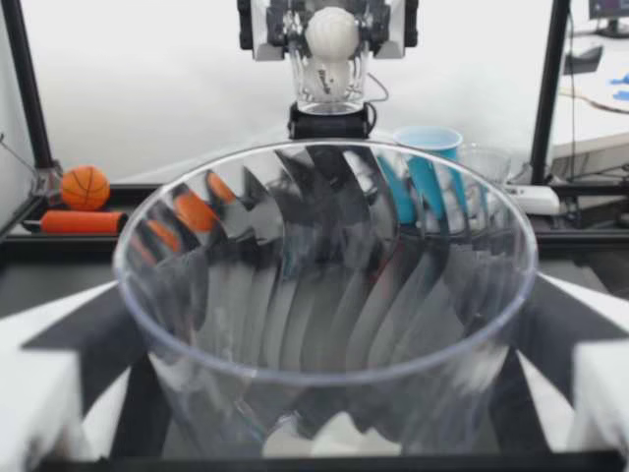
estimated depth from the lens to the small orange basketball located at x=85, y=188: 88.2cm
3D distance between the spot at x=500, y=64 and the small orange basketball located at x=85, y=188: 63.7cm
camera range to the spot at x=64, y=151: 95.9cm
